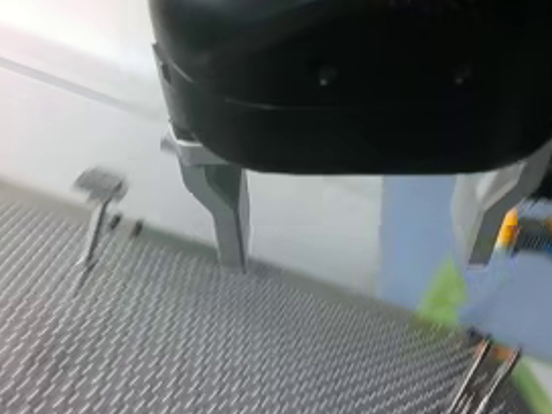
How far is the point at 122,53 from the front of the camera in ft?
4.654

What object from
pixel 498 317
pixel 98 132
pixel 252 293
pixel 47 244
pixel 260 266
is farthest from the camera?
pixel 98 132

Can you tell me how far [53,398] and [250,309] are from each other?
0.908ft

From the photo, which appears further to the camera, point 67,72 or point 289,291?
point 67,72

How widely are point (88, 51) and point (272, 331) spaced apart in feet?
3.170

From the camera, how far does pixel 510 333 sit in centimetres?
105.0

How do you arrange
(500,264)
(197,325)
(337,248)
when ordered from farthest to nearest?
(337,248)
(500,264)
(197,325)

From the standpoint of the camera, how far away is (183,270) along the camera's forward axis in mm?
754

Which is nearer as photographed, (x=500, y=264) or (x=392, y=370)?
(x=392, y=370)

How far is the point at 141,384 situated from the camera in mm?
538

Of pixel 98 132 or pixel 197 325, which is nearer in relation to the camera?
pixel 197 325

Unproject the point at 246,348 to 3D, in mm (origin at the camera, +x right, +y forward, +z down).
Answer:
(-31, 646, 149)

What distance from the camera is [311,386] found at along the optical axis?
0.623 metres

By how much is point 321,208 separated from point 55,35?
70.3cm

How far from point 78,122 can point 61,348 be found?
77.1 cm

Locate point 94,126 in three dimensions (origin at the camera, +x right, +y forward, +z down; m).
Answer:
(-0.355, 1.237, -0.157)

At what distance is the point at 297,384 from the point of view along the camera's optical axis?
2.024ft

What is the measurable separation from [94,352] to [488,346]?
55.8cm

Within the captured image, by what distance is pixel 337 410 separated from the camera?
599 mm

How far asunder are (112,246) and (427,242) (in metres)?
0.648

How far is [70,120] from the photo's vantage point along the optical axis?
4.050 ft

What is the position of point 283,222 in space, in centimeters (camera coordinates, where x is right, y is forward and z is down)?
(1.5, 130.4, 3.2)

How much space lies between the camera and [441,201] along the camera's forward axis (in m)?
1.255
